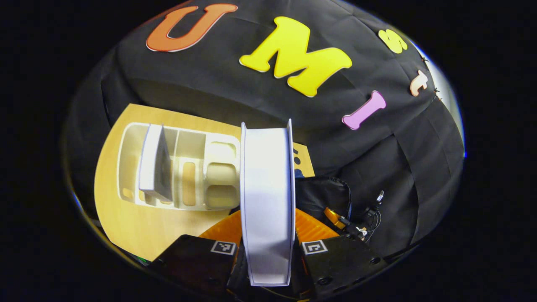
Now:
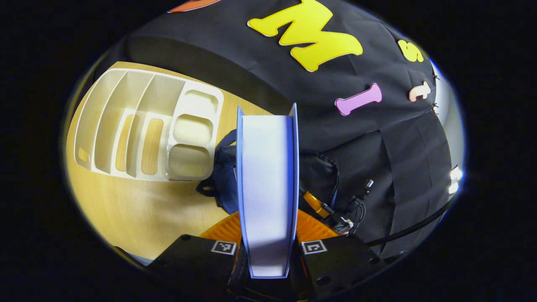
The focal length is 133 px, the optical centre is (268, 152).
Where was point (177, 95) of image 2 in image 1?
[202, 145]
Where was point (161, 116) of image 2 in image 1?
[192, 159]
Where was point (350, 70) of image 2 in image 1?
[347, 84]
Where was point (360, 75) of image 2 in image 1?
[358, 86]
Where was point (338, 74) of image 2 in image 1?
[337, 92]
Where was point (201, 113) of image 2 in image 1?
[225, 160]
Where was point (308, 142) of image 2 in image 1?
[327, 160]
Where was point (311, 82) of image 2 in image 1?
[315, 106]
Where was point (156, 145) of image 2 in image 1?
[192, 183]
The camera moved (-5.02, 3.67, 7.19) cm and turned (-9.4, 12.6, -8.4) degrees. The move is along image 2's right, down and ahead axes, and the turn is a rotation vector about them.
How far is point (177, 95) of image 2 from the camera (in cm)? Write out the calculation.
Same point in image 1: (202, 145)
Lens distortion: too large to triangulate
Depth by eye ≈ 23.9 cm
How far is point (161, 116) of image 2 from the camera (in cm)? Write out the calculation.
Same point in image 1: (192, 159)
Lens distortion: too large to triangulate
Depth by eye ≈ 29.3 cm
